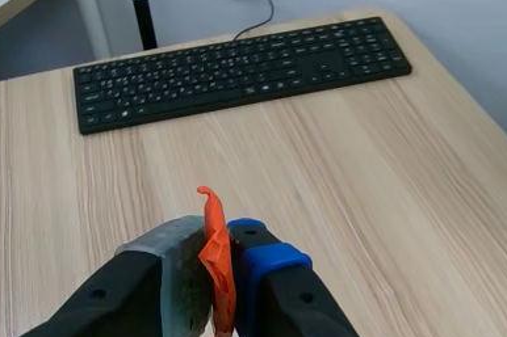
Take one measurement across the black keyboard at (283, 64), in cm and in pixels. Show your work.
True span: about 41.7 cm
Endpoints: (77, 101), (396, 44)
Span in pixels = sqrt((396 - 77)^2 + (101 - 44)^2) = 324 px
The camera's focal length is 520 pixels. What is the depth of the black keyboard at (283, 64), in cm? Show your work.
Distance = focal length * true span / span in pixels = 520 * 41.7 / 324 = 66.9 cm
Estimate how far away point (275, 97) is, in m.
0.64
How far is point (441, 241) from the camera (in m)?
0.50
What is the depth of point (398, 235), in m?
0.51
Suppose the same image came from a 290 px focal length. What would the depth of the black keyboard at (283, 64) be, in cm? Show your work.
Distance = focal length * true span / span in pixels = 290 * 41.7 / 324 = 37.3 cm
